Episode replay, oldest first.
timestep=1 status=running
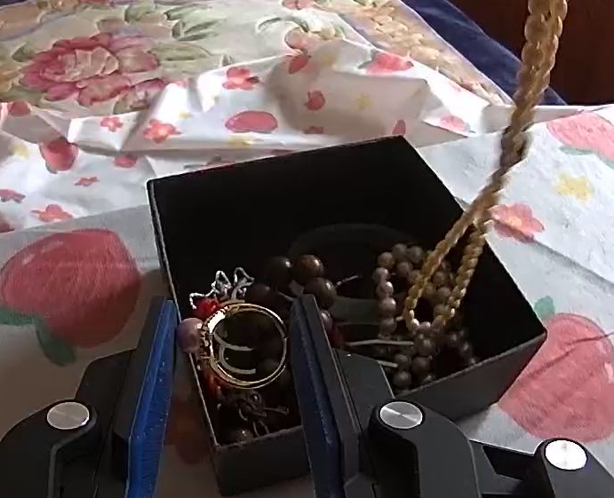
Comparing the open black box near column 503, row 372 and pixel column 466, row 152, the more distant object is pixel column 466, row 152.
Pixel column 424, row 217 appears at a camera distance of 26.0 centimeters.
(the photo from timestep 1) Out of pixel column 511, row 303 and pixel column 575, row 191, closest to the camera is pixel column 511, row 303.
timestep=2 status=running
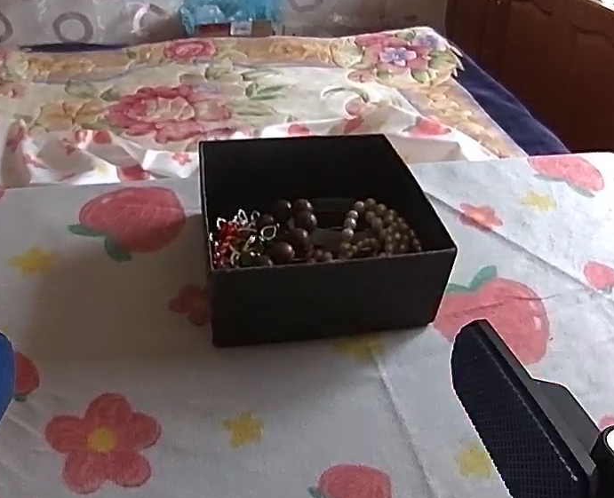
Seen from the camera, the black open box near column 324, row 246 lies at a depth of 32.9 centimeters.
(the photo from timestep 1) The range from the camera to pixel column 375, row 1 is 118.3 centimeters.
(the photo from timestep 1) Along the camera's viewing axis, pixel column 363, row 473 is 7.3 centimeters out.
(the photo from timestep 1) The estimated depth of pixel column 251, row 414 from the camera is 19.7 centimeters.
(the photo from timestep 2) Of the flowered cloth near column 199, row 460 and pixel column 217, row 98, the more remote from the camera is pixel column 217, row 98.
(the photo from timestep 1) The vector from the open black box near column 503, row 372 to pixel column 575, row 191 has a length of 19.1 centimeters.
